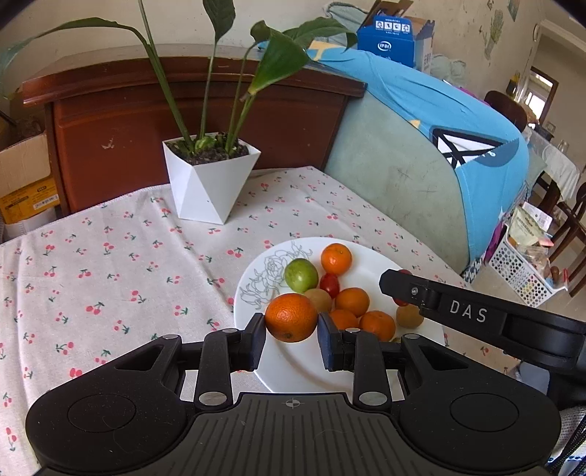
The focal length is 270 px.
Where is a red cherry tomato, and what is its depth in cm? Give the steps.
Position in the image: (328, 283)
Edge pixels: (322, 276), (339, 291)
Size in the image = sqrt((339 - 322)^2 + (291 - 276)^2) = 23 px
True size: about 2.2 cm
Distance = focal length * true size / size in the image = 270 * 2.2 / 23 = 25.8 cm
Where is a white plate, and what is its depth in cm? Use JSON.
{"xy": [288, 367], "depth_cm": 19.5}
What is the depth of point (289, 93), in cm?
34.6
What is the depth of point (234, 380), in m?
0.18
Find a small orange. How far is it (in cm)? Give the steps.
Position in the image: (289, 316)
Edge pixels: (291, 293), (291, 342)
Size in the image = 342 - 293 = 49 px
True size: about 2.7 cm
Distance = focal length * true size / size in the image = 270 * 2.7 / 49 = 14.9 cm
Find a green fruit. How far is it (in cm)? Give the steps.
Position in the image: (302, 276)
Edge pixels: (294, 259), (307, 289)
Size in the image = sqrt((307 - 294)^2 + (289 - 259)^2) = 33 px
True size: about 3.0 cm
Distance = focal length * true size / size in the image = 270 * 3.0 / 33 = 24.5 cm
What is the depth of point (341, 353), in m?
0.10
